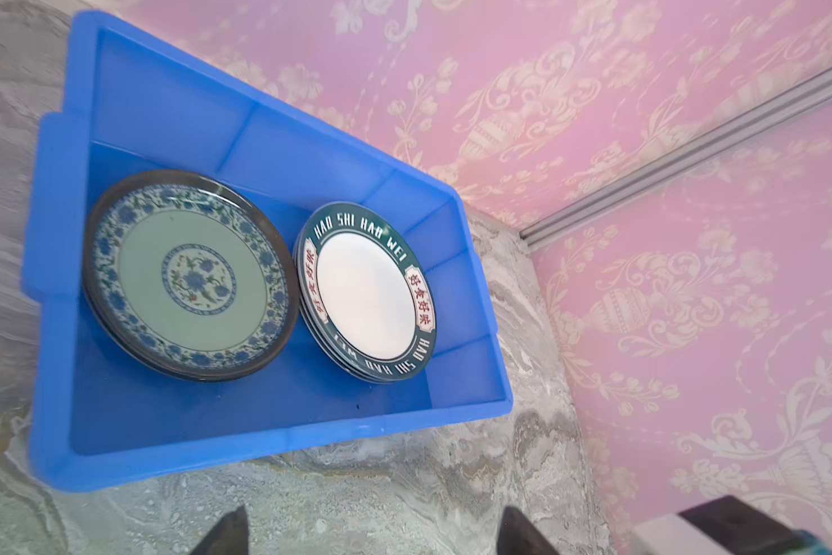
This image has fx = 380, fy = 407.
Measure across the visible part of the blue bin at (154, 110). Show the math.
True size ≈ 24.2 cm
Edges: (204, 63), (275, 453)
Size in pixels = √((275 − 204)² + (453 − 63)²) = 396 px
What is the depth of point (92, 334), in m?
0.246
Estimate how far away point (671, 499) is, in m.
0.633
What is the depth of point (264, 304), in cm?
31.5
